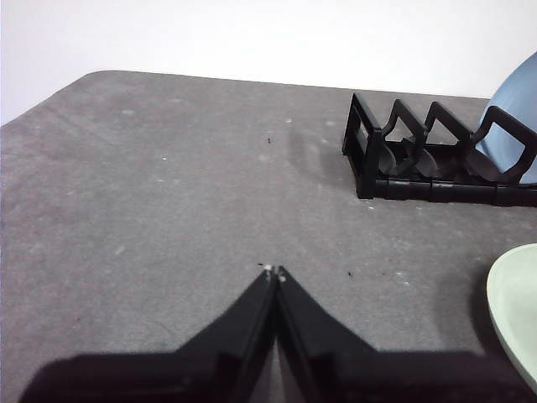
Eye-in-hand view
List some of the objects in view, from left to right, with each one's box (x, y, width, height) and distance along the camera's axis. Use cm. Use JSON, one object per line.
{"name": "black dish rack", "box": [342, 93, 195, 114], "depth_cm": 40.4}
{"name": "light blue plate", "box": [477, 52, 60, 133], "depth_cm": 47.1}
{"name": "pale green plate", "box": [487, 243, 50, 150], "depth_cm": 29.4}

